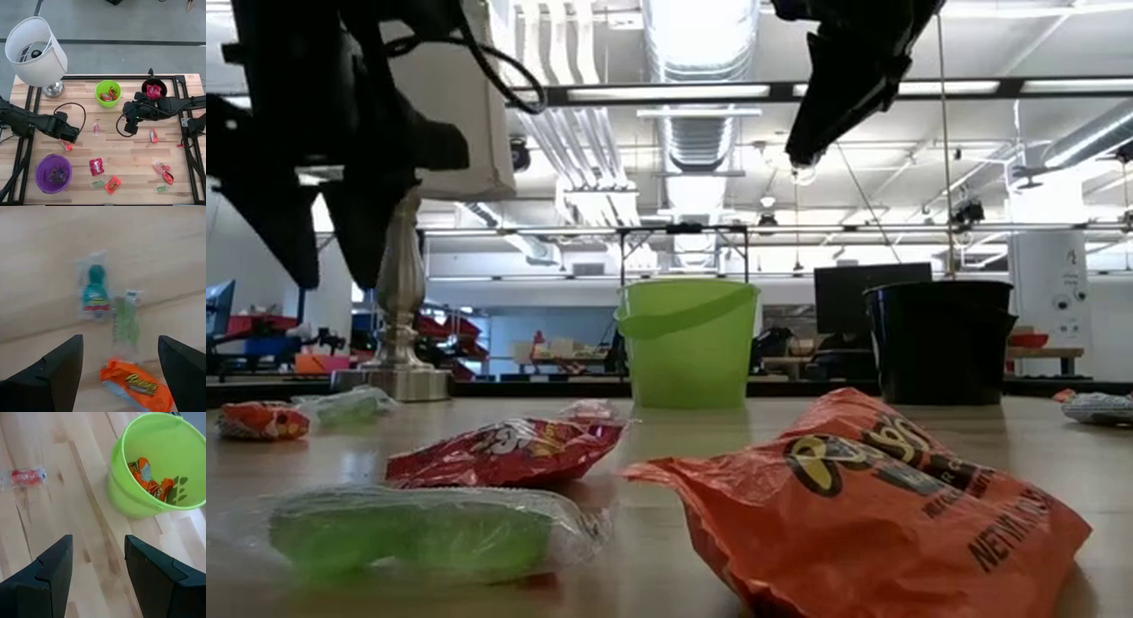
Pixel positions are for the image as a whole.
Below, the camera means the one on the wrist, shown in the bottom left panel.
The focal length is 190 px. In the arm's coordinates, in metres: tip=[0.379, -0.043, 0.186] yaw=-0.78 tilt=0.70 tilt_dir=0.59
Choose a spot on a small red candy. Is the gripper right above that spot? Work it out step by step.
Small red candy: at (21, 476)
Where the gripper would land: (72, 565)
Error right in the picture ≈ -0.090 m
Error up in the picture ≈ 0.143 m
Picture right, in the arm's axes = (cos(yaw), sin(yaw)) = (cos(-0.78), sin(-0.78)) = (0.711, -0.703)
Picture up, in the arm's axes = (-sin(yaw), cos(yaw)) = (0.703, 0.711)
Move = error right · picture right + error up · picture up = -0.090 · (0.711, -0.703) + 0.143 · (0.703, 0.711) = (0.037, 0.165) m
Goal = tip + move = (0.379, -0.043) + (0.037, 0.165) = (0.416, 0.122) m
Length of the move = √(0.037² + 0.165²) = 0.169 m
Lined up (within 0.02 m)? 0.169 ≥ 0.02, so no
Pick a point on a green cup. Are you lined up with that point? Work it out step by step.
Green cup: at (164, 463)
Where the gripper would land: (72, 565)
Error right in the picture ≈ 0.157 m
Error up in the picture ≈ 0.175 m
Picture right, in the arm's axes = (cos(yaw), sin(yaw)) = (cos(-0.78), sin(-0.78)) = (0.711, -0.703)
Picture up, in the arm's axes = (-sin(yaw), cos(yaw)) = (0.703, 0.711)
Move = error right · picture right + error up · picture up = 0.157 · (0.711, -0.703) + 0.175 · (0.703, 0.711) = (0.235, 0.014) m
Goal = tip + move = (0.379, -0.043) + (0.235, 0.014) = (0.614, -0.029) m
Length of the move = √(0.235² + 0.014²) = 0.235 m
Lined up (within 0.02 m)? 0.235 ≥ 0.02, so no
